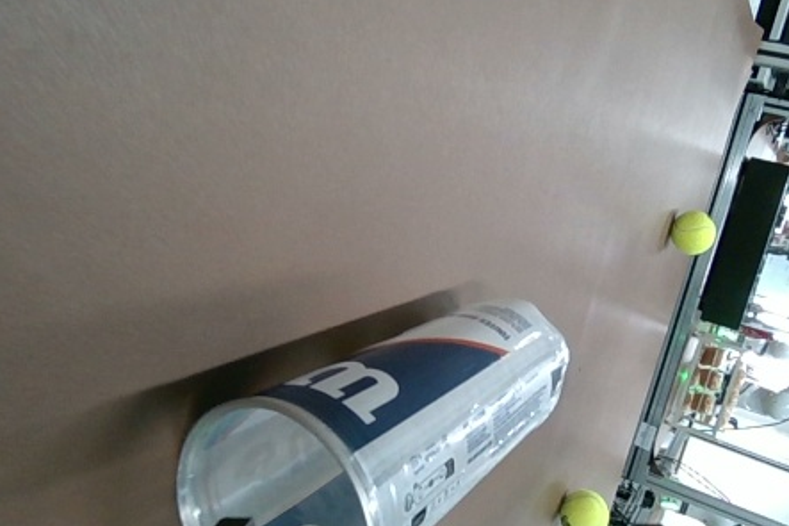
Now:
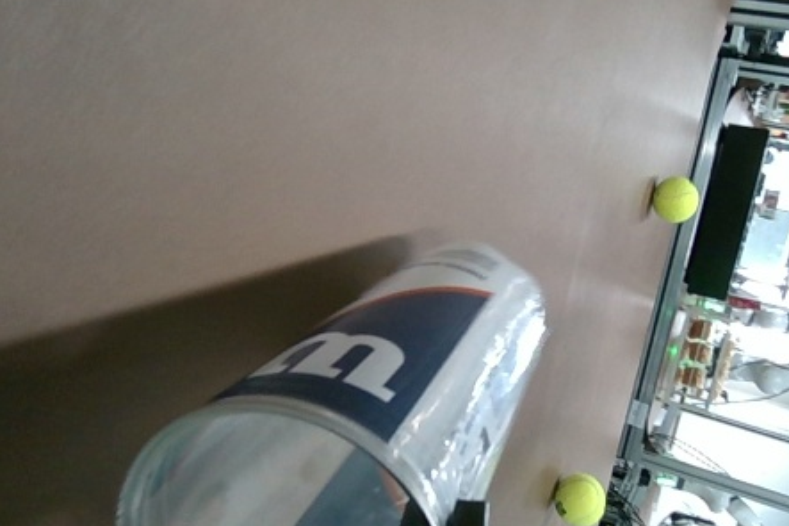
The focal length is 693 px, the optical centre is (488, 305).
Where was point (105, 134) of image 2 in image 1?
[241, 196]
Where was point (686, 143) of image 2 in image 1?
[707, 178]
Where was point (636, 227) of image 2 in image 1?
[654, 257]
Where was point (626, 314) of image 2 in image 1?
[639, 340]
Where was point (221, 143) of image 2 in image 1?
[319, 198]
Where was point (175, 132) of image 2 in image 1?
[287, 192]
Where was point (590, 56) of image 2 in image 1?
[620, 105]
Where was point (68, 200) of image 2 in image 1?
[212, 246]
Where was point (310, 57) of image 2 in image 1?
[389, 126]
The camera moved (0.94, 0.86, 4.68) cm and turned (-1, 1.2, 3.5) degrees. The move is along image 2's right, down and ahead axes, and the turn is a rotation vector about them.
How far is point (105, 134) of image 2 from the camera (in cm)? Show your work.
In image 1: (241, 196)
Lens distortion: small
Corrected for the turn = (241, 196) rotated by (1, -1.2, -3.5) degrees = (217, 199)
Parallax in x = 217 - 105 = 112 px
Pixels from centre = 217 - 488 = -271 px
Depth = (focal length * move right - pixels from centre * move ahead) / parallax = (693 * 0.94 - (-271) * 4.68) / 112 = (651.42 - (-1268.28)) / 112 = 1919.7 / 112 = 17.1 cm
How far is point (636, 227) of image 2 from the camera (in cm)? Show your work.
In image 1: (654, 257)
Lens distortion: small
Corrected for the turn = (654, 257) rotated by (1, -1.2, -3.5) degrees = (635, 236)
Parallax in y = 236 - 227 = 9 px, too small to triangulate
Depth ≈ 96.9 cm
